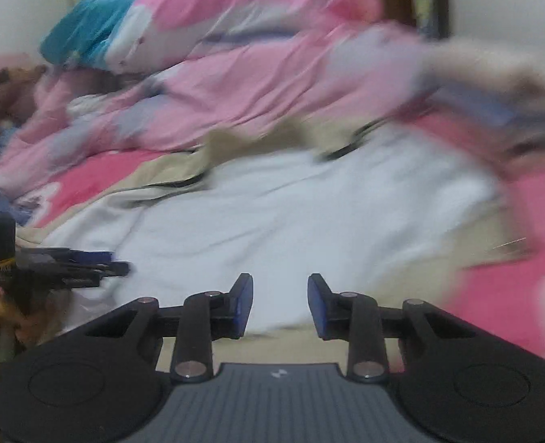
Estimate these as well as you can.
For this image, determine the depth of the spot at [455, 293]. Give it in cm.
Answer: 25.5cm
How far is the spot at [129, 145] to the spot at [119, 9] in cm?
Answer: 49.2cm
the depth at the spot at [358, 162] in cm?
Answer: 43.6cm
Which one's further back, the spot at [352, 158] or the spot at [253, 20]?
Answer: the spot at [253, 20]
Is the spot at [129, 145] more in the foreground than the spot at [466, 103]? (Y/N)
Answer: N
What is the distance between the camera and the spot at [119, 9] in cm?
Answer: 69.1cm
